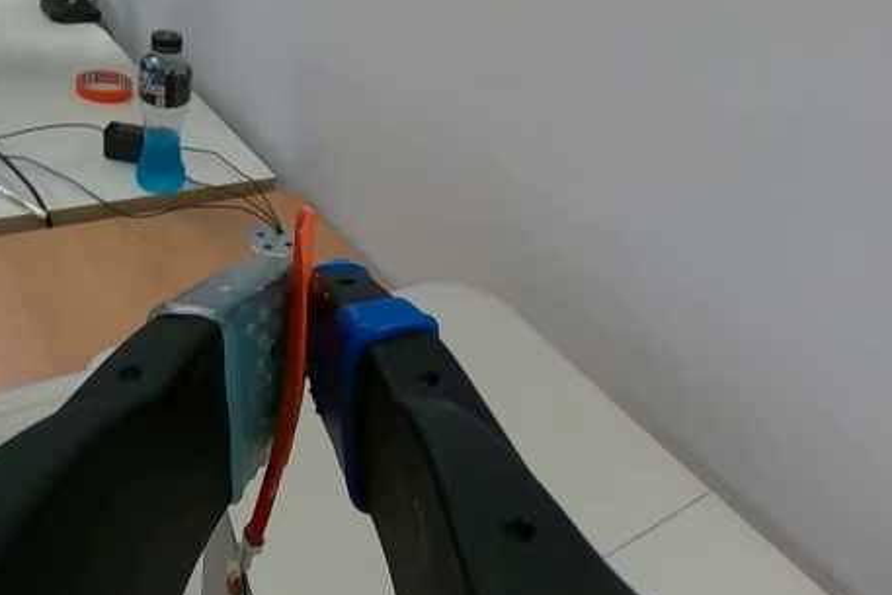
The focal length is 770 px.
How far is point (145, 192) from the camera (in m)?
1.075
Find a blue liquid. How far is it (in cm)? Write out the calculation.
Position in the image: (159, 170)
Endpoints: (161, 127), (161, 194)
Size in the image = 194 - 127 = 67 px
Real size ≈ 9.4 cm
Depth = focal length × real size / size in the image = 770 × 9.4 / 67 = 108.0 cm
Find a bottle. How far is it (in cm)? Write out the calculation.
Position in the image: (162, 71)
Endpoints: (163, 192), (166, 32)
Size in the image = √((166 - 163)² + (192 - 32)²) = 160 px
Real size ≈ 22.5 cm
Depth = focal length × real size / size in the image = 770 × 22.5 / 160 = 108.3 cm
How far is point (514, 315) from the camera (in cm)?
66.4
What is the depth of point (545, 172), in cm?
78.3
